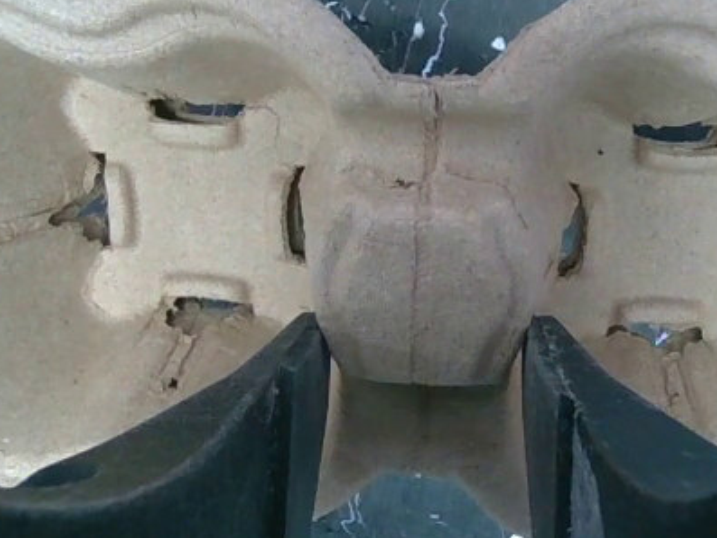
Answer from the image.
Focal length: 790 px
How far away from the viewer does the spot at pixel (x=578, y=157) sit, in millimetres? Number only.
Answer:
150
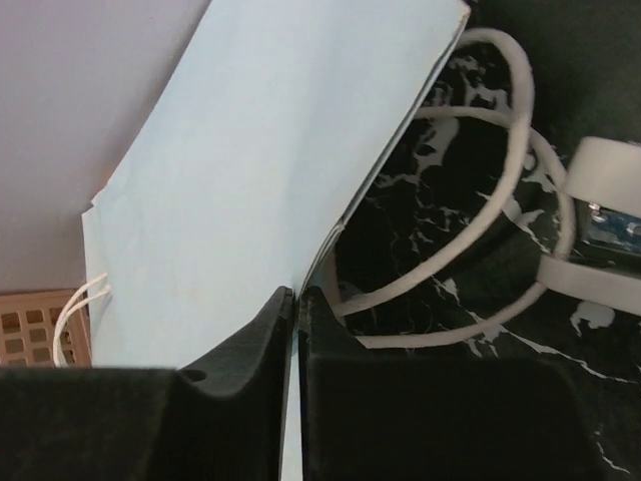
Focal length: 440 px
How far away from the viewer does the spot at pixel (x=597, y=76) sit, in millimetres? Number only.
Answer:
127
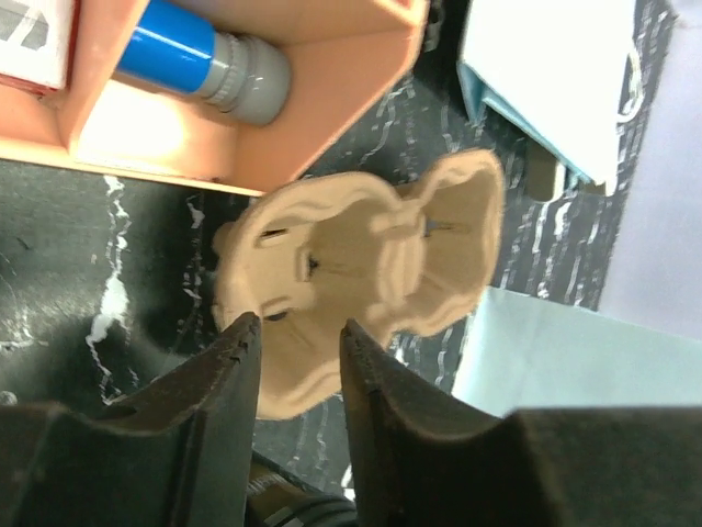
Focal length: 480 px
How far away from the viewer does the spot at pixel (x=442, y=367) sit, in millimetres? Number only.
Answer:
410
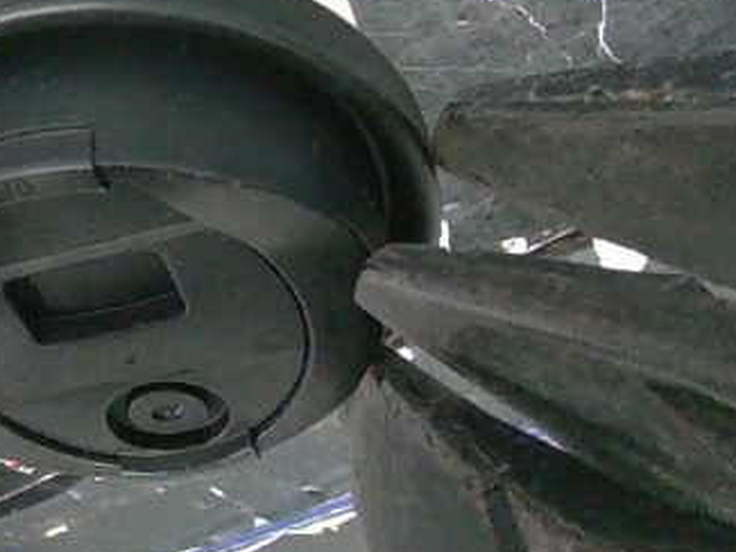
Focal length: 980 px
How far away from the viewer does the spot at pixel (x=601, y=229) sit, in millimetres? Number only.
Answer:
130
